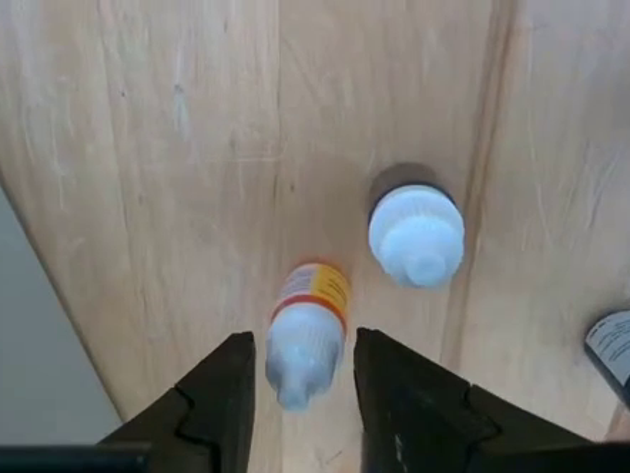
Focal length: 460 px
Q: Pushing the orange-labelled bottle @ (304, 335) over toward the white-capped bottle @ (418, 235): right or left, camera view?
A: Right.
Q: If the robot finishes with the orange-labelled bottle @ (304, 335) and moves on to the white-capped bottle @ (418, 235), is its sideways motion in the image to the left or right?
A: Right.
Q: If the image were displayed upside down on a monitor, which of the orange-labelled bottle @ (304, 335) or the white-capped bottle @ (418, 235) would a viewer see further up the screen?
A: The orange-labelled bottle.
